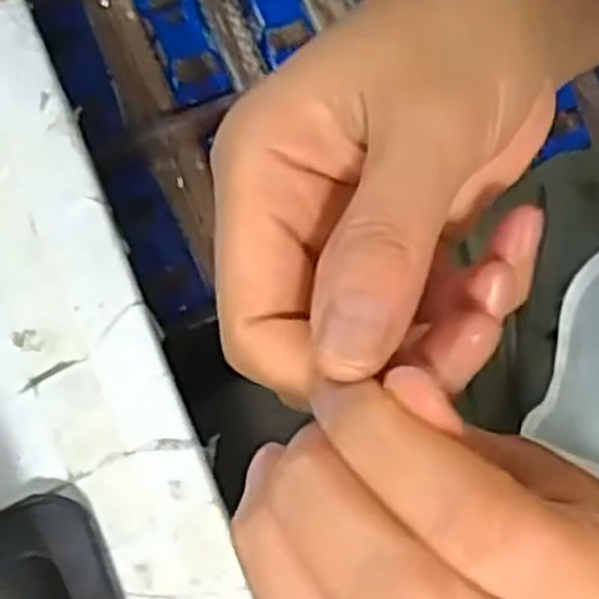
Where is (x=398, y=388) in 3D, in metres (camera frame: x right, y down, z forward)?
(0.017, 0.016, 0.152)

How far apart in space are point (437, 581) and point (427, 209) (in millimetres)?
69

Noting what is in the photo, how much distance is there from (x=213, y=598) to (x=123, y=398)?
0.224 ft

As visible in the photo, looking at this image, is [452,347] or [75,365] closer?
[452,347]

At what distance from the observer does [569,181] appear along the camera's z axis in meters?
0.468

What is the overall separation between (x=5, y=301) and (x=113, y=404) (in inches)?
1.92

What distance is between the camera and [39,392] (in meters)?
0.280

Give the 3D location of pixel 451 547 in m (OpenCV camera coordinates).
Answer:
(0.024, 0.040, 0.137)

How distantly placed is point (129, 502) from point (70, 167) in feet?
0.370

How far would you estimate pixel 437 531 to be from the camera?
0.137 metres

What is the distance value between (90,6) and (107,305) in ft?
1.677

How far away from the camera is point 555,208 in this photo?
46.2 centimetres

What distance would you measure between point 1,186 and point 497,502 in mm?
217

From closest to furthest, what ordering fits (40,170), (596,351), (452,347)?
(452,347), (40,170), (596,351)

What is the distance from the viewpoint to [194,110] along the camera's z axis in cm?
68.8

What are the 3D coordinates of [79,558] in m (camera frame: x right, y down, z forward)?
(-0.067, 0.079, 0.264)

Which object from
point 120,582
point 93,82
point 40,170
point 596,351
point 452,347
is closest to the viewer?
point 452,347

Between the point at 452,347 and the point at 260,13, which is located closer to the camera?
the point at 452,347

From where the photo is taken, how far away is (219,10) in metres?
0.747

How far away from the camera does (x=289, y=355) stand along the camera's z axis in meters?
0.174

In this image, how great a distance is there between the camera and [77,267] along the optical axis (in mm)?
290

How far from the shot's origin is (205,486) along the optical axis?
0.890ft

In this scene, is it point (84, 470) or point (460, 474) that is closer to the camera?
point (460, 474)
